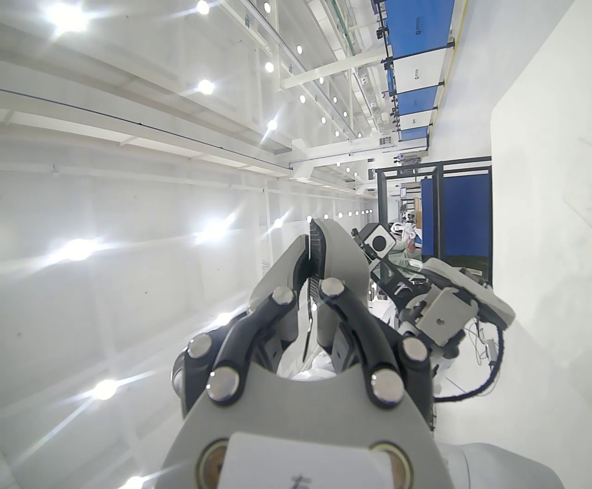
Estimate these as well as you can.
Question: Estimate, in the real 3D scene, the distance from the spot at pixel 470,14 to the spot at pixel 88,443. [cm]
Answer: 731 centimeters

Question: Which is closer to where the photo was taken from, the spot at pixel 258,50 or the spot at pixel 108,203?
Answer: the spot at pixel 108,203

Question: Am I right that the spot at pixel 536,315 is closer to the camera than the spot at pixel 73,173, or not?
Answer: yes

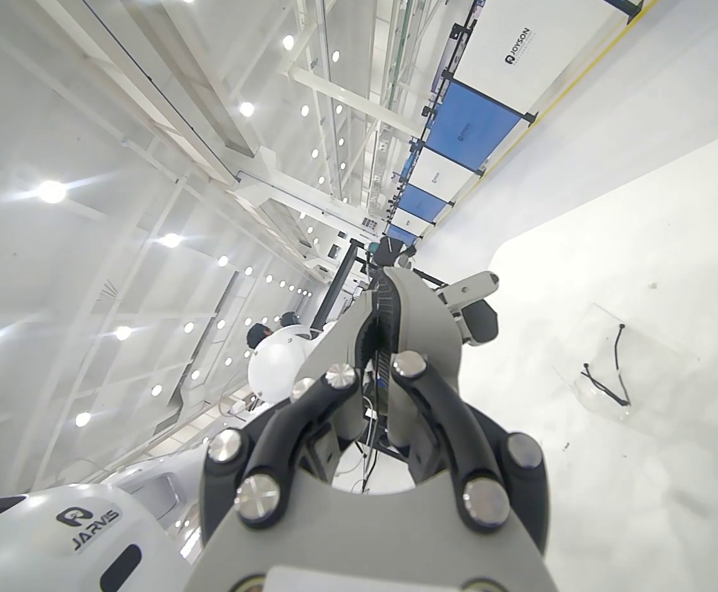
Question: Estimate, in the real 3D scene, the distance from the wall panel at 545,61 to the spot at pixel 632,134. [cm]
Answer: 158 centimeters

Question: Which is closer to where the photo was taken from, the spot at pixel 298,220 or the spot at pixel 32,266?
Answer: the spot at pixel 32,266

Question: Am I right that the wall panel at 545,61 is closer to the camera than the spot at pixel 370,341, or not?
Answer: no

